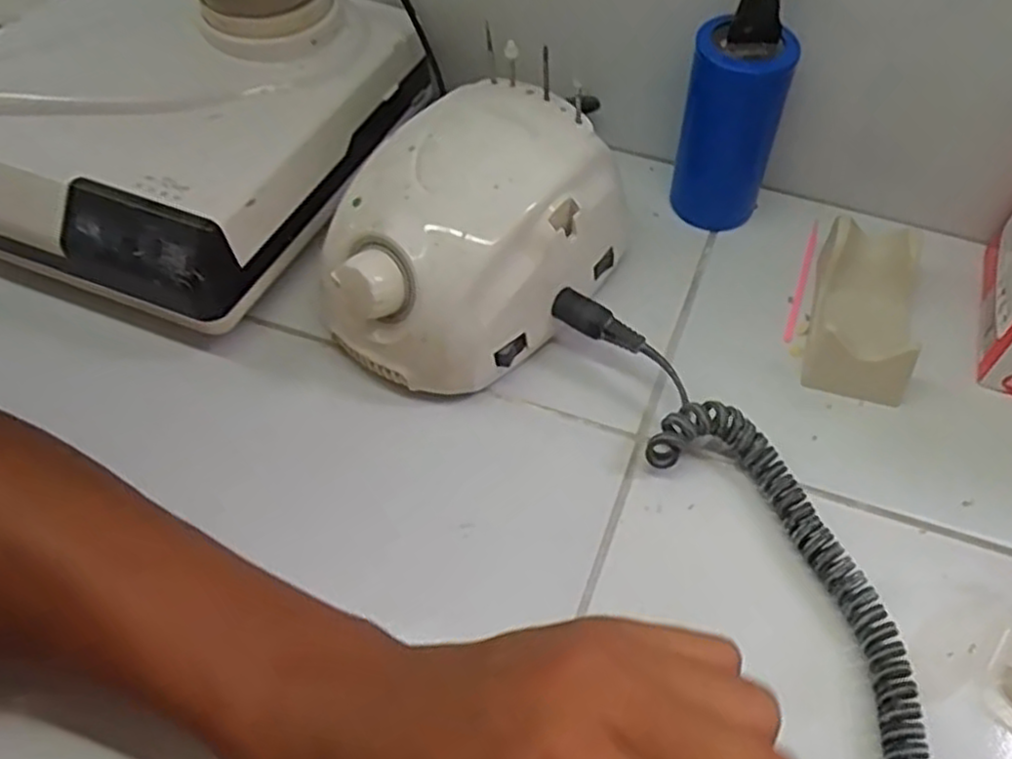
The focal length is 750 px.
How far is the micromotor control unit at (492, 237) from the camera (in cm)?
35.0
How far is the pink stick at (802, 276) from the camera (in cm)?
40.6
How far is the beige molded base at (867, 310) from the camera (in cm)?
37.5
